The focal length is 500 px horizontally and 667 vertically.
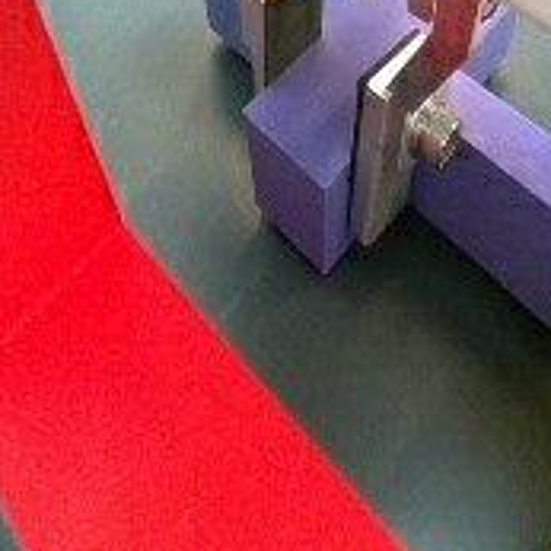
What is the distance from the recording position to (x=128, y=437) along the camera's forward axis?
0.064m

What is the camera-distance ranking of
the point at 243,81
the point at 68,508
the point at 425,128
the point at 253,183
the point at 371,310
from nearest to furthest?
the point at 68,508 < the point at 425,128 < the point at 371,310 < the point at 253,183 < the point at 243,81

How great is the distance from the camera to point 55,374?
69 millimetres

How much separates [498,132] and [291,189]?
0.059m

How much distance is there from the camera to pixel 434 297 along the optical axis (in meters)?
0.146

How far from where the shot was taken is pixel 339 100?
144mm

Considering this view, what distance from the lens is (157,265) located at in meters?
0.075

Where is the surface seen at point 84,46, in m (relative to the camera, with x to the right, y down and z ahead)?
(-0.078, -0.071, 0.205)

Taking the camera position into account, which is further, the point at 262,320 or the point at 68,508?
the point at 262,320

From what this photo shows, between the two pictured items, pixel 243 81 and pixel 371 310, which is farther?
pixel 243 81

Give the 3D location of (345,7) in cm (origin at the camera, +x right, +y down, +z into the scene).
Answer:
(2.3, -6.6, 16.1)

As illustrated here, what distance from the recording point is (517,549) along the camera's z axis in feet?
0.381

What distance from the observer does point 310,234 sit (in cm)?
14.5

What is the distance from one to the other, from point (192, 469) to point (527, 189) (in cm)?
10.7

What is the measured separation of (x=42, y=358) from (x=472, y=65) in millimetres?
151

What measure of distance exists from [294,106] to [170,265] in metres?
0.053

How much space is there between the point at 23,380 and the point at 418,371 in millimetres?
101

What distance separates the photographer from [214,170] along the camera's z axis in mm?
172

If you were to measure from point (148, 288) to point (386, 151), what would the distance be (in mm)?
75

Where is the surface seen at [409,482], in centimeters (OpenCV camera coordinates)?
(3.4, 3.9, 12.5)

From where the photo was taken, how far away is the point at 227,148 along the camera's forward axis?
0.578 feet

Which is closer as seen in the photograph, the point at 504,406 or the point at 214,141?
the point at 504,406

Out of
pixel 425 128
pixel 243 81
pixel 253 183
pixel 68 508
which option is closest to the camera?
pixel 68 508
